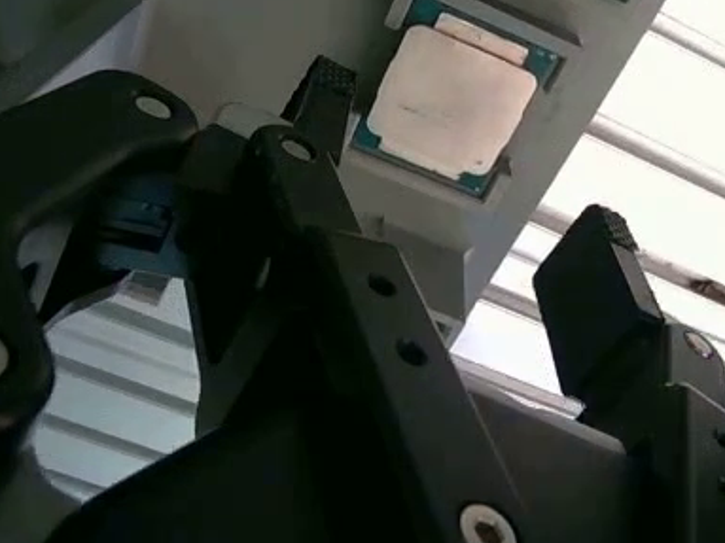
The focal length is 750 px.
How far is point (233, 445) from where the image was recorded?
75mm

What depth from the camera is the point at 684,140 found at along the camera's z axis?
24.5 centimetres

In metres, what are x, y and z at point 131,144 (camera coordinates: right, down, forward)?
(-0.030, -0.017, 0.099)

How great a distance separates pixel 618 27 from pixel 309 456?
0.614ft

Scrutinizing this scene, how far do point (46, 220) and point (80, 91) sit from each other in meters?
0.027

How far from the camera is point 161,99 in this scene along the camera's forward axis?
0.362ft

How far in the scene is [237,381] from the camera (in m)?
0.103

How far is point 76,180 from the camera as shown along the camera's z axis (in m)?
0.089

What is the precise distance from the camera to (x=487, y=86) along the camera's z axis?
219 mm

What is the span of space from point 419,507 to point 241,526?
1.6cm

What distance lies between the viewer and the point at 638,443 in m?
0.097

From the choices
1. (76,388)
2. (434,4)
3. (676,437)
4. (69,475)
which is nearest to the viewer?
(676,437)

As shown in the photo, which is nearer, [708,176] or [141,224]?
[141,224]

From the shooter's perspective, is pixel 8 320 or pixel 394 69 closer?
pixel 8 320

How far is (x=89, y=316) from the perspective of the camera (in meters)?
0.321

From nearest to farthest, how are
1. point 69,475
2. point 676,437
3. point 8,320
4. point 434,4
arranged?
point 8,320
point 676,437
point 434,4
point 69,475

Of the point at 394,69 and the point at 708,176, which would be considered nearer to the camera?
the point at 394,69

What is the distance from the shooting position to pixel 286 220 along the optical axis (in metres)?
0.098

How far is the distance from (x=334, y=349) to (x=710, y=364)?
0.068 meters

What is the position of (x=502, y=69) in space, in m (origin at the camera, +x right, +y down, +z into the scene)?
(0.041, -0.060, 0.215)

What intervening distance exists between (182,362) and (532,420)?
0.261 metres

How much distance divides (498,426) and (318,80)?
0.261 ft

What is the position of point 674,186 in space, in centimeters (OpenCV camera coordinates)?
(11.0, -3.0, 25.6)
